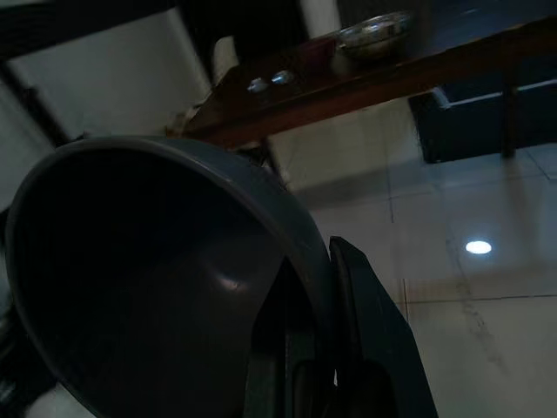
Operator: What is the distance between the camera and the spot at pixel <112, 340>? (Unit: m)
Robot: 0.116
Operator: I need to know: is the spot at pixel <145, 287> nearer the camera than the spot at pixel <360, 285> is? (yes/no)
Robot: no
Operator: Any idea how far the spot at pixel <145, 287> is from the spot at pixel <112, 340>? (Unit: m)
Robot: 0.020
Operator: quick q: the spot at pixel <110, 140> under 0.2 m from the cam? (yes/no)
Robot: yes
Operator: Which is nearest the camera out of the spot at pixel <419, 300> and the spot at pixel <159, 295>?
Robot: spot at pixel <159, 295>
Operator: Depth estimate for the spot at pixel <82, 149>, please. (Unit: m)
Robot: 0.074
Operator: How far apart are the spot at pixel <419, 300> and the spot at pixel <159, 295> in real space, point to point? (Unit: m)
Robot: 0.997
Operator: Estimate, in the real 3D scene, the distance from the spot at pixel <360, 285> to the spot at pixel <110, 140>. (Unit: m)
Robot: 0.061
